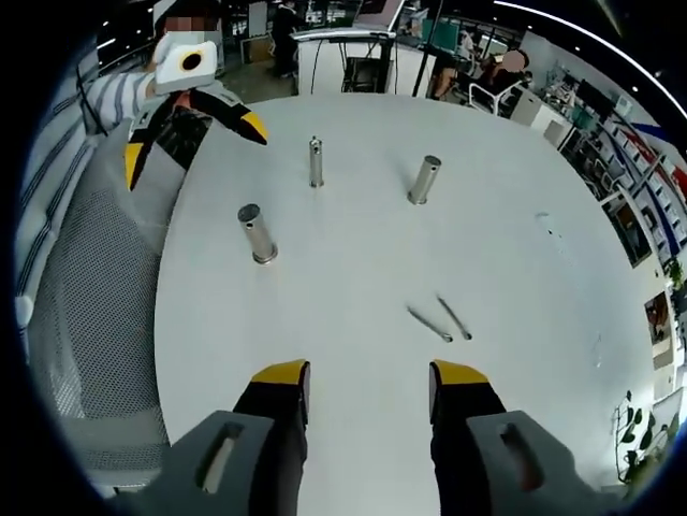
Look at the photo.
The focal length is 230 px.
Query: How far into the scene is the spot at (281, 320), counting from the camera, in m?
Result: 0.190 meters from the camera.
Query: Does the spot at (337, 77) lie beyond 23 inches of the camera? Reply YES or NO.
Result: YES
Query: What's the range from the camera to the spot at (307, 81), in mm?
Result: The depth is 1439 millimeters.
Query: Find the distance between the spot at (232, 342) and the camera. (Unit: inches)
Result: Looks like 6.8 inches.
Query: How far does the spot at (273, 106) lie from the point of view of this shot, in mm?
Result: Maybe 392 millimeters.
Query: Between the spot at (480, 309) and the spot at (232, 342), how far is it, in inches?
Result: That's roughly 9.8 inches.
